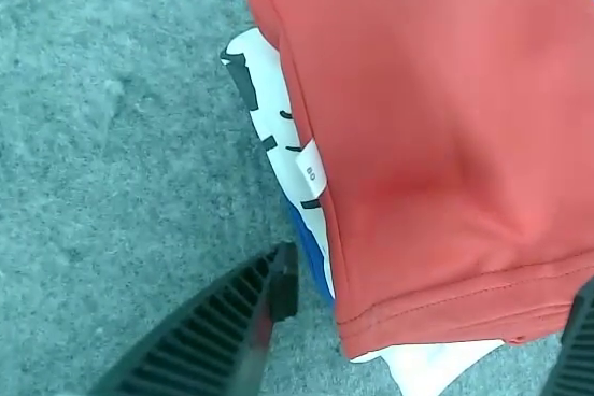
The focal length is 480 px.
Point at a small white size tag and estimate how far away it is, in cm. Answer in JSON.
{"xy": [308, 161], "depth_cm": 17.5}
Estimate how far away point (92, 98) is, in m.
0.22
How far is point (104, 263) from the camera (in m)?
0.22
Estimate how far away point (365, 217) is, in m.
0.18
